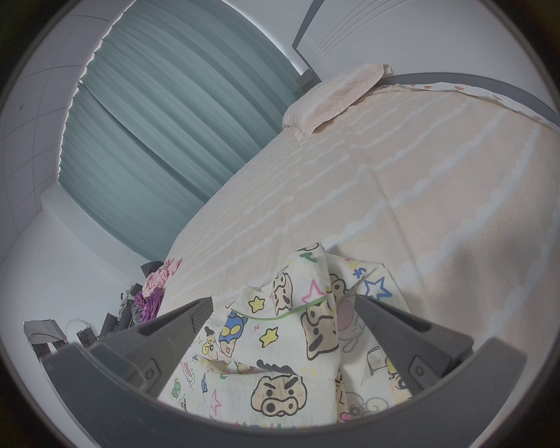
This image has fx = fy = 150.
(1) Can you see whether pixel x=381, y=115 or pixel x=354, y=283 is farther from the camera?
A. pixel x=381, y=115 B. pixel x=354, y=283
Solution: A.
(2) For this photo, is pixel x=263, y=113 or pixel x=351, y=343 closer to the camera?
A. pixel x=351, y=343 B. pixel x=263, y=113
Solution: A.
(3) How far does pixel x=406, y=192 sit from pixel x=354, y=283?
A. 12 centimeters B. 18 centimeters C. 27 centimeters
Solution: A.
(4) Checking: how far is pixel x=167, y=286 from my camera right now?
A. 133 centimeters B. 29 centimeters C. 62 centimeters D. 13 centimeters
Solution: C.
(5) Find the depth of pixel x=203, y=270.
A. 130 centimeters B. 72 centimeters C. 234 centimeters D. 40 centimeters
Solution: D.
(6) Tell me how far into the scene pixel x=406, y=192 sits, measured from the camera.
A. 7 centimeters B. 14 centimeters C. 30 centimeters
Solution: B.
(7) Now find how far pixel x=263, y=113 is from pixel x=381, y=115.
A. 230 centimeters B. 35 centimeters C. 66 centimeters D. 123 centimeters
Solution: D.
(8) I want to know how far pixel x=203, y=270 is from pixel x=351, y=343.
A. 41 centimeters B. 94 centimeters C. 63 centimeters D. 27 centimeters
Solution: A.
